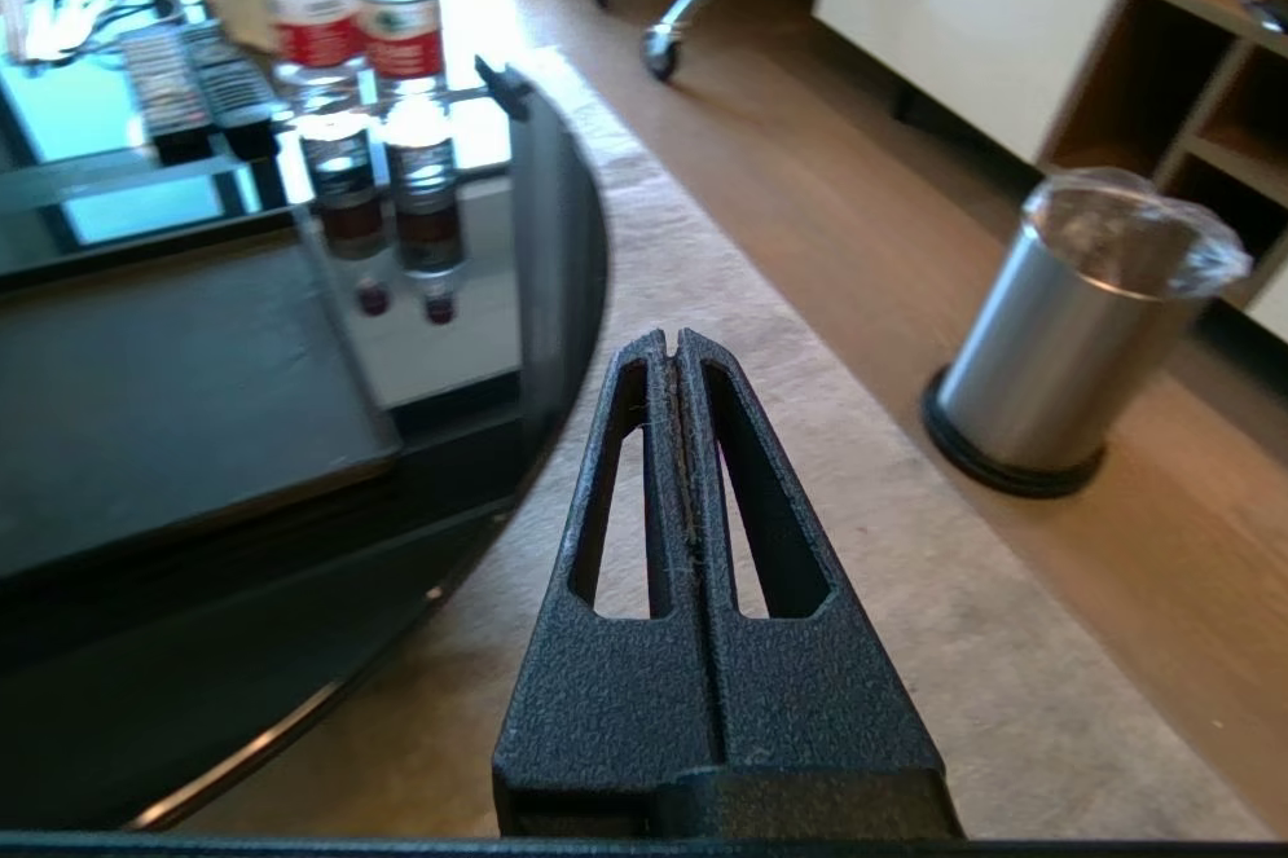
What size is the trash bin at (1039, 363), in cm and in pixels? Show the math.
Real span ≈ 36.9 cm
Edge pixels: (960, 469), (1167, 196)
Apparent span = √((1167 - 960)² + (469 - 196)²) = 343 px
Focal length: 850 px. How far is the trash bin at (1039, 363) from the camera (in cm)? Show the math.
Depth = focal length × real span / apparent span = 850 × 36.9 / 343 = 91.4 cm
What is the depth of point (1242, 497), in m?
1.030
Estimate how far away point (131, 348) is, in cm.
50.3
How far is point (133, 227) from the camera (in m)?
0.599
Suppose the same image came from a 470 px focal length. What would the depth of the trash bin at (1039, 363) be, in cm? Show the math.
Depth = focal length × real span / apparent span = 470 × 36.9 / 343 = 50.6 cm
